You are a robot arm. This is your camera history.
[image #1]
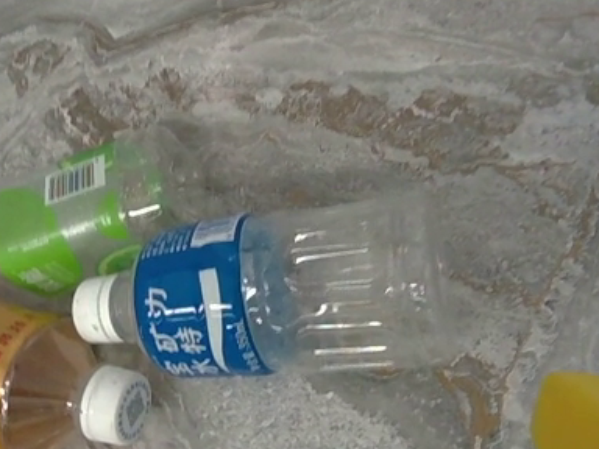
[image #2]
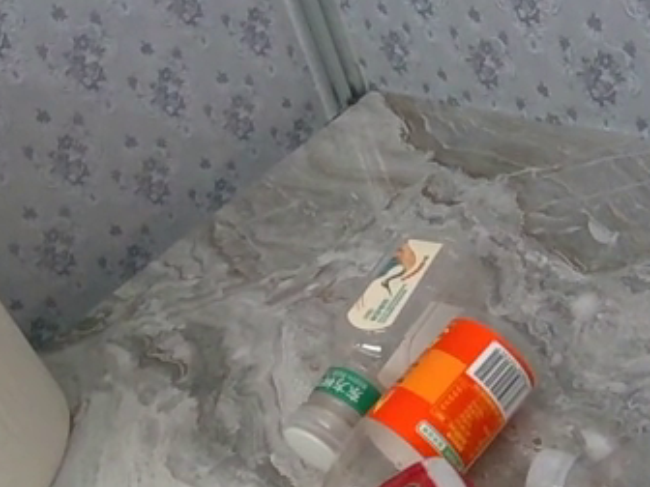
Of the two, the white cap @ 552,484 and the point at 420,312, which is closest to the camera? The white cap @ 552,484
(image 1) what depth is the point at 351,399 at 262 mm
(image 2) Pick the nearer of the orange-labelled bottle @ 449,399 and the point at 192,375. The orange-labelled bottle @ 449,399
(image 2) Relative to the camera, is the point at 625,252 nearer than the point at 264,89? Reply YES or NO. YES
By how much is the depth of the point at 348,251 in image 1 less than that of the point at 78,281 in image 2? 505 mm
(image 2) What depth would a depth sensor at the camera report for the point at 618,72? 590 mm
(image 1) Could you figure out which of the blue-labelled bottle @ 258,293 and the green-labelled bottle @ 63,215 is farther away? The green-labelled bottle
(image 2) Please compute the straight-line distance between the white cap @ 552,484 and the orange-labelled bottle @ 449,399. 65 mm
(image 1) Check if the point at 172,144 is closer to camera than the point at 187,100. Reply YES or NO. YES
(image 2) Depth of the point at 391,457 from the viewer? 367 mm
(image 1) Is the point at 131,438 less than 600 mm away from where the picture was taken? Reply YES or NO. YES
